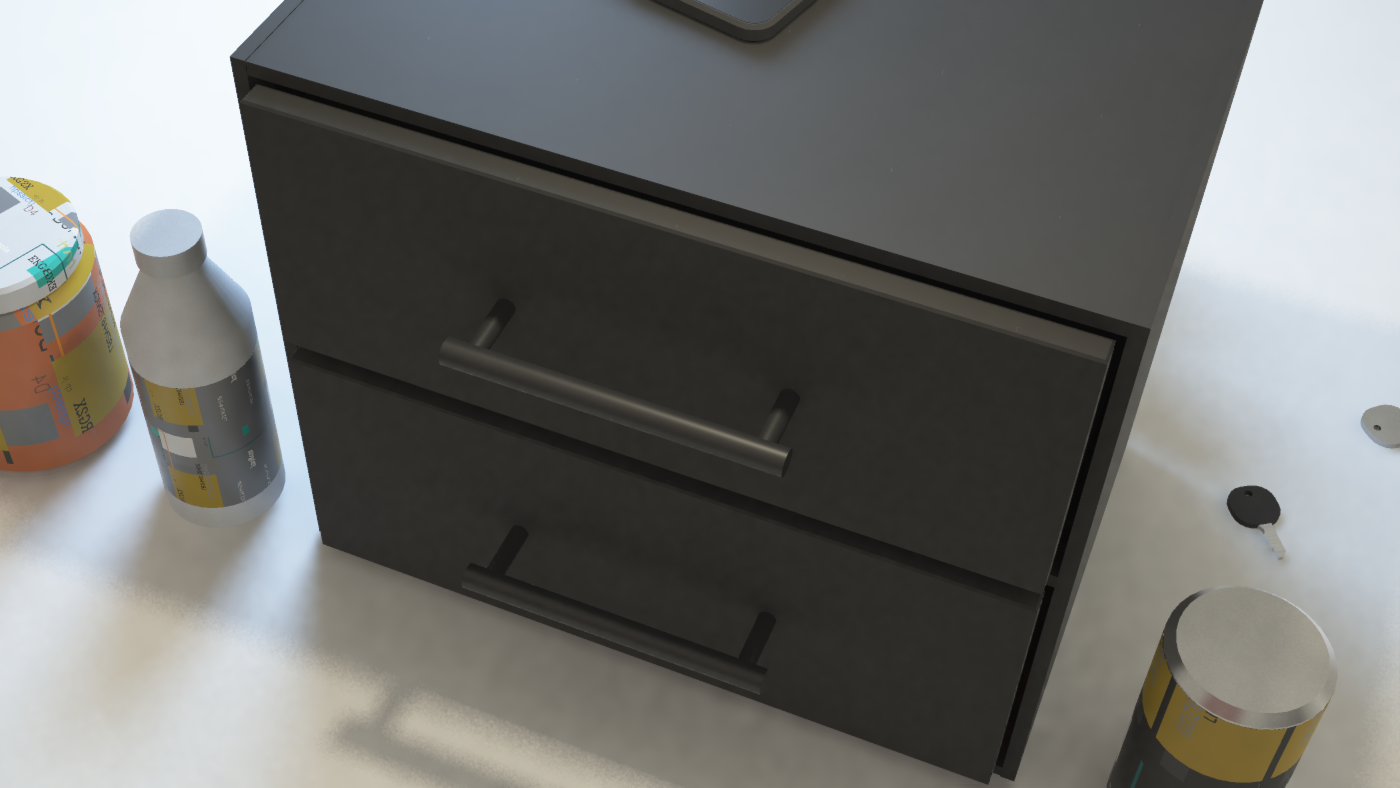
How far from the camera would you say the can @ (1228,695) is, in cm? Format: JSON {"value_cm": 69.1}
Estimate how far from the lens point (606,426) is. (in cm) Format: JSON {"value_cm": 72.3}
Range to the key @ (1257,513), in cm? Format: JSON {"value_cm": 90.6}
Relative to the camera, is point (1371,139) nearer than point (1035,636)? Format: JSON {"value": false}
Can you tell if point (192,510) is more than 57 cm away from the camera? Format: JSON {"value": true}
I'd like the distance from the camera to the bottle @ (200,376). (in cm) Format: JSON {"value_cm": 80.7}
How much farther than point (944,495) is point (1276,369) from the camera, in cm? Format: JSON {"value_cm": 30.3}
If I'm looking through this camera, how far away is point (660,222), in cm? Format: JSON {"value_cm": 63.8}
